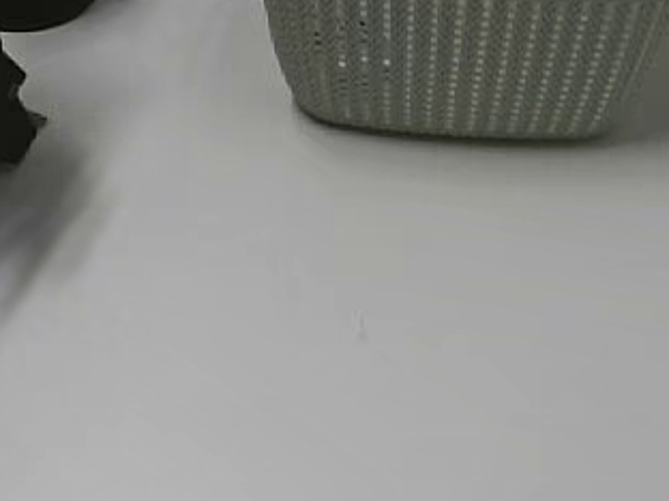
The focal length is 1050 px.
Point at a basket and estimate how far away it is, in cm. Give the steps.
Position in the image: (457, 35)
Endpoints: (273, 36), (663, 36)
Span in the image = 663 - 273 = 390 px
Real span: about 18.3 cm
Depth = focal length * real span / span in the image = 1050 * 18.3 / 390 = 49.3 cm
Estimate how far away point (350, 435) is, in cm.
42.1
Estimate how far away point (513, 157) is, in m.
0.533
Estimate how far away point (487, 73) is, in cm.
50.0
